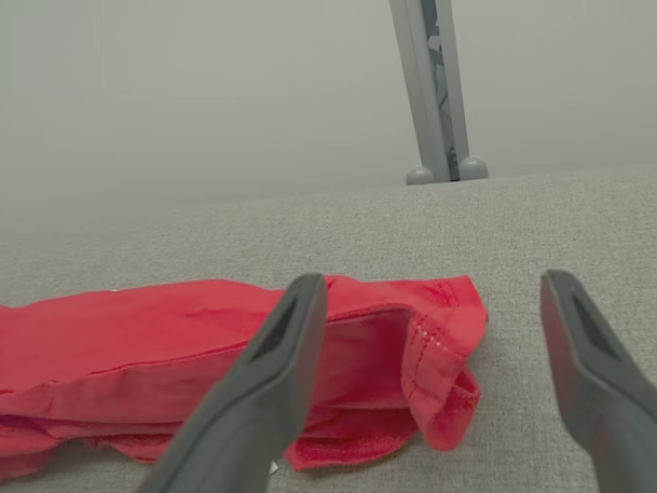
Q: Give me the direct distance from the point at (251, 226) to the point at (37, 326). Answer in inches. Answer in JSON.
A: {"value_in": 6.8}
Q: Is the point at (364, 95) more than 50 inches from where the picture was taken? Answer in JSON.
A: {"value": false}
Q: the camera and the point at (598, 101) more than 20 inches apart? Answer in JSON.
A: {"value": true}
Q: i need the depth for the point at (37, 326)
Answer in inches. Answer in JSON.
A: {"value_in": 11.4}
